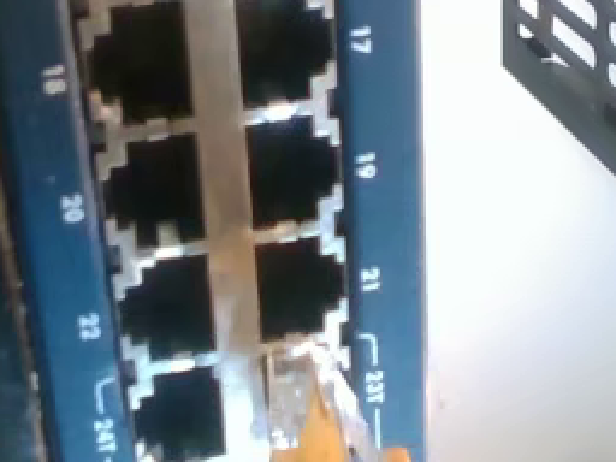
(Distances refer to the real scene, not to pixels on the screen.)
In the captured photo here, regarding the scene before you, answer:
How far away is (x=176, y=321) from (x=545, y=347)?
183.66 inches

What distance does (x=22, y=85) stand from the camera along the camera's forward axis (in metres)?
0.145

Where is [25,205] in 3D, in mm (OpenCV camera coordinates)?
(-29, -3, 150)

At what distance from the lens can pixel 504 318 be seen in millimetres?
4617

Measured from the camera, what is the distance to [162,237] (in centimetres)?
15.7

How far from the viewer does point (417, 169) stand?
0.524 ft

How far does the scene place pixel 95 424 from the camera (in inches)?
6.45

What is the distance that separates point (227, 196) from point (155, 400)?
27mm

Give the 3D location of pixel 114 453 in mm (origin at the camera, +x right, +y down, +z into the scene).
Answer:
(-22, 25, 166)

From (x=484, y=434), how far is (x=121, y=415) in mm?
4804

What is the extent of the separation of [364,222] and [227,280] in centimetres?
1.6

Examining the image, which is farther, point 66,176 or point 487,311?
point 487,311

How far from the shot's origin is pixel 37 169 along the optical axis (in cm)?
14.9

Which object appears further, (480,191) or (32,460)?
(480,191)

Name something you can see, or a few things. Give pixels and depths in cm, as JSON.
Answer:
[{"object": "switch", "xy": [386, 39], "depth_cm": 15.2}]

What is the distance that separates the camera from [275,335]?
166mm

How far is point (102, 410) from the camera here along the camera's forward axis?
0.536ft

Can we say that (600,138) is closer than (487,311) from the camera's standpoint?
Yes
